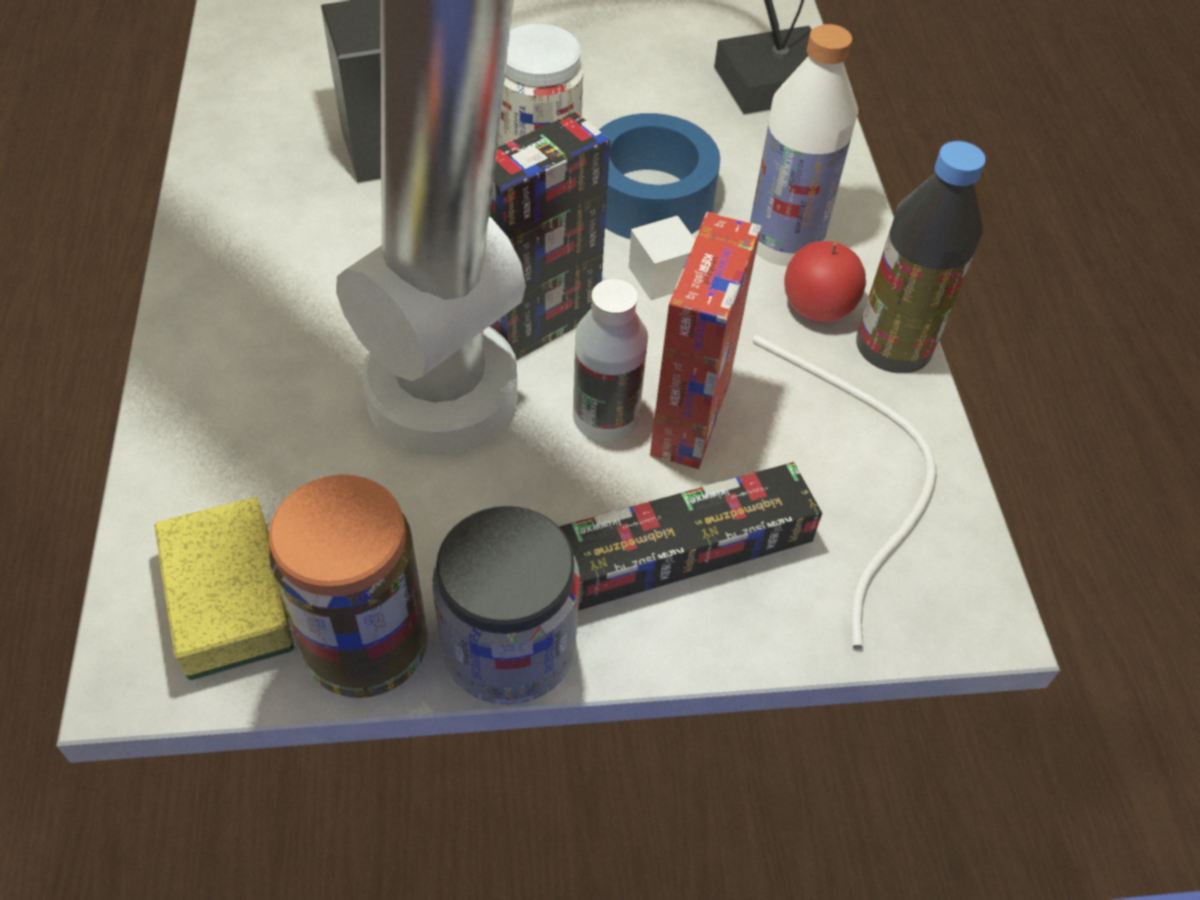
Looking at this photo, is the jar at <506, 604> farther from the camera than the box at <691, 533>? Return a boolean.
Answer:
False
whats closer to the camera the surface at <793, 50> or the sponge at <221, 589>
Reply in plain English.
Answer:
the sponge at <221, 589>
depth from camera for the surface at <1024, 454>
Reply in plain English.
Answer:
Roughly 81.1 inches.
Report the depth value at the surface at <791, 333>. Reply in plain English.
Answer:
36.7 inches or so.
